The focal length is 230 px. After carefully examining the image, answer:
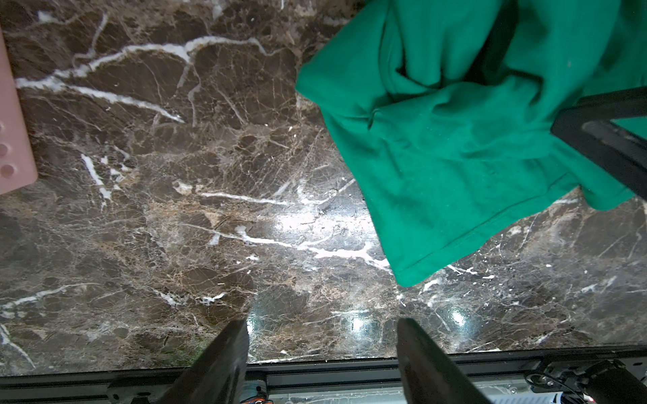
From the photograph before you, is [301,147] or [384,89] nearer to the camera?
[384,89]

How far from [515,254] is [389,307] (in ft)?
0.52

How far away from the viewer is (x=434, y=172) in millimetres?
209

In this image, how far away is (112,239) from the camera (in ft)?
0.73

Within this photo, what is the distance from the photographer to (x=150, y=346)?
0.28 metres

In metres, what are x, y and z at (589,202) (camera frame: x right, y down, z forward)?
(0.276, 0.000, 0.233)

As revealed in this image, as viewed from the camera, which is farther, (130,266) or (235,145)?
(130,266)

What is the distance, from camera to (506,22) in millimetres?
143

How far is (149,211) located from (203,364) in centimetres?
19.5

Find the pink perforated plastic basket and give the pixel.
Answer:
(14, 139)

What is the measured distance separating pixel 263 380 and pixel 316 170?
276 mm

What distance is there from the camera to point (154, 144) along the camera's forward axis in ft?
0.63

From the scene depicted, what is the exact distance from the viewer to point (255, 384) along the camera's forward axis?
0.30m

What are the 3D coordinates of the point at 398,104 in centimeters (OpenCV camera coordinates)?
(5.4, -6.4, 15.8)

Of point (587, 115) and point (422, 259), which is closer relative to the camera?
point (587, 115)

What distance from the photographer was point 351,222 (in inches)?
9.15

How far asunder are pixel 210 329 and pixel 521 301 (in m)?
0.40

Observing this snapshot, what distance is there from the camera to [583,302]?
0.30 metres
